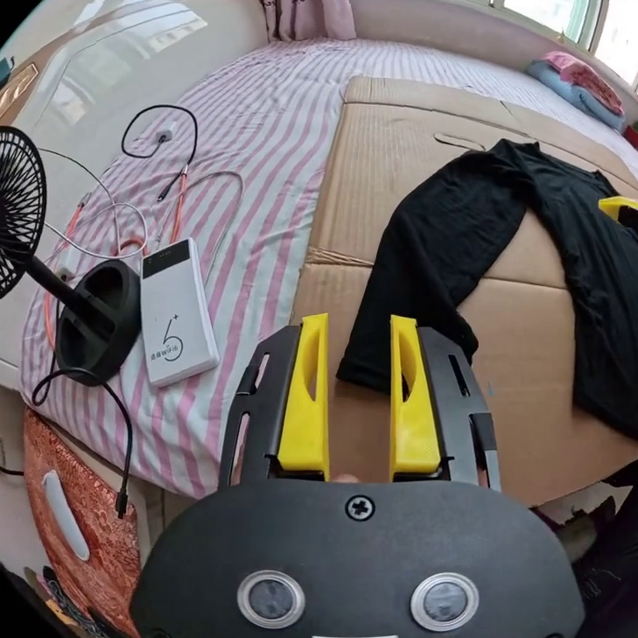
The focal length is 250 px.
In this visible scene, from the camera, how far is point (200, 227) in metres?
0.412

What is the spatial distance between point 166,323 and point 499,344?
1.480ft

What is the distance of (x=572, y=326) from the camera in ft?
0.808

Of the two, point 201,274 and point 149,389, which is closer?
point 149,389

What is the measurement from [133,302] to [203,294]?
0.118m

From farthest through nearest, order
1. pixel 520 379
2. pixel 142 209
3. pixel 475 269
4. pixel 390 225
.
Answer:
pixel 142 209 → pixel 390 225 → pixel 475 269 → pixel 520 379

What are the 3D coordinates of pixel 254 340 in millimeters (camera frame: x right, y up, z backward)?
(-87, -28, -325)

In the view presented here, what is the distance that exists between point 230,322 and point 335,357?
0.161 m

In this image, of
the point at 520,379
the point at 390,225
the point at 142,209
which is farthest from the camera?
the point at 142,209

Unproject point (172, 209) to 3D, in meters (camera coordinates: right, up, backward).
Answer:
(-0.311, 0.223, -0.439)

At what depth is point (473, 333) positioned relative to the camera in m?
0.268

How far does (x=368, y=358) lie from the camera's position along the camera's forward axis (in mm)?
268

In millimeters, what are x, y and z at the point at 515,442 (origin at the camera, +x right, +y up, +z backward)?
(229, -151, -209)

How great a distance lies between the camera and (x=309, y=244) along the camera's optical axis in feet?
1.154

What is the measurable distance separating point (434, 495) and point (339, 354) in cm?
23.4

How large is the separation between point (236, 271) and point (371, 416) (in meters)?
0.283

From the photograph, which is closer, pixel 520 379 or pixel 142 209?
pixel 520 379

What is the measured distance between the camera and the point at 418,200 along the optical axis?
1.161 ft

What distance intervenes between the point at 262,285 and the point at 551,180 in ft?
2.335

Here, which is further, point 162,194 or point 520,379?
point 162,194

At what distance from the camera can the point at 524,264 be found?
0.972 feet

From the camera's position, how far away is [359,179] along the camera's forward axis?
1.310ft

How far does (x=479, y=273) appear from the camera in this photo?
11.46 inches
